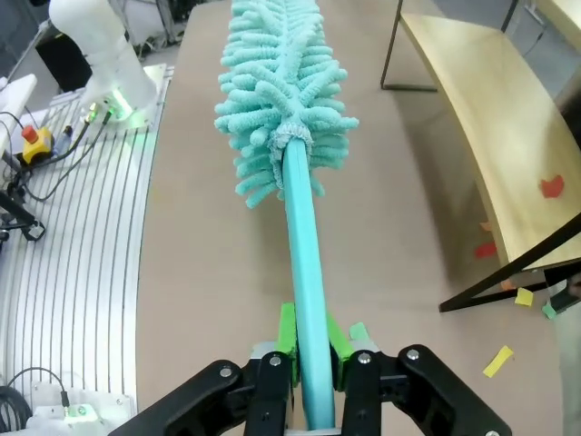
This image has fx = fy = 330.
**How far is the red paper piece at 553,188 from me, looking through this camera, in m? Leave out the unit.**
0.277

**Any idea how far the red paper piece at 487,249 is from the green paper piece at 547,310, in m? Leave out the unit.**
0.145

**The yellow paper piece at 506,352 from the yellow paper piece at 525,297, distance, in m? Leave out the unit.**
0.088

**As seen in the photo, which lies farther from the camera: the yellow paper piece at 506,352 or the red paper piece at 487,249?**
red paper piece

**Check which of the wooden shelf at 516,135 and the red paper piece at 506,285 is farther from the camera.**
red paper piece

